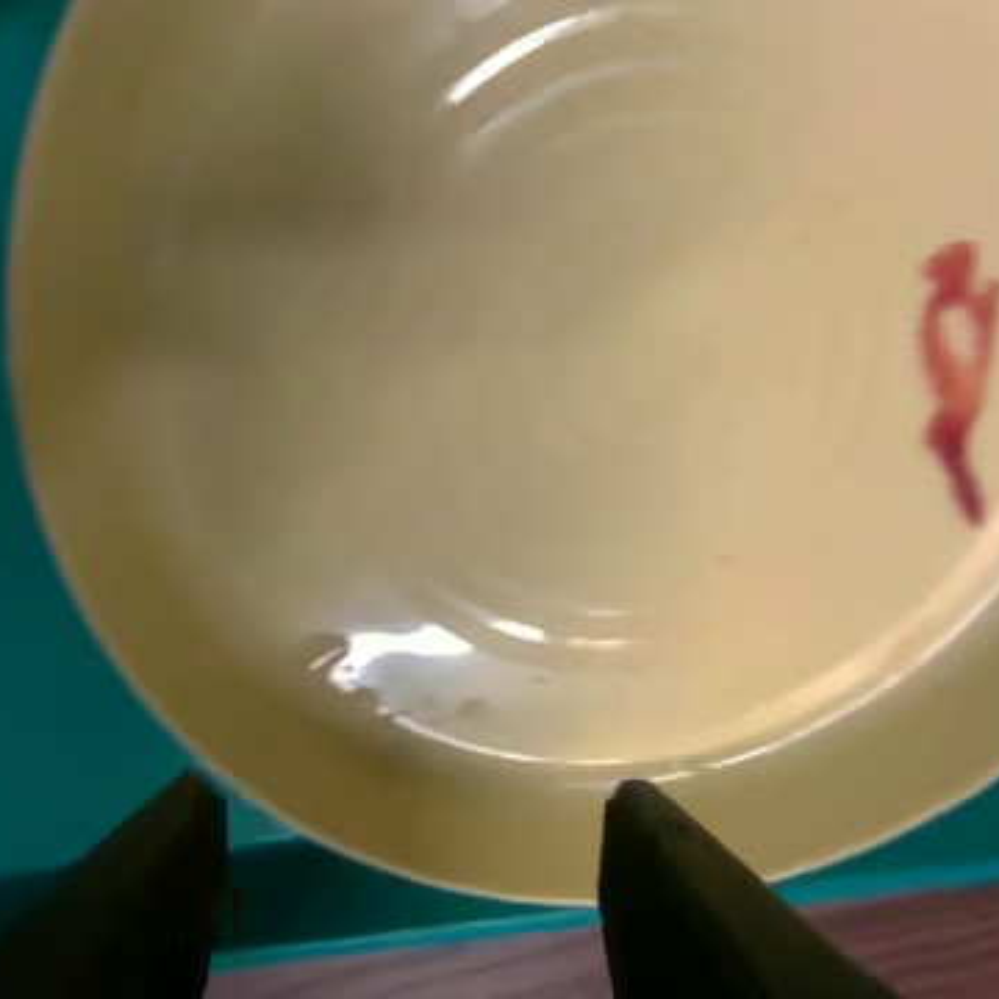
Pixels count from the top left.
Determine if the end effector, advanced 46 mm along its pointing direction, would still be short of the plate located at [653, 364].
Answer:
Yes
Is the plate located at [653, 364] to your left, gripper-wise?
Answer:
No
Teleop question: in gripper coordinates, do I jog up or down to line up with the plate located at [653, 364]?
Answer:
Up
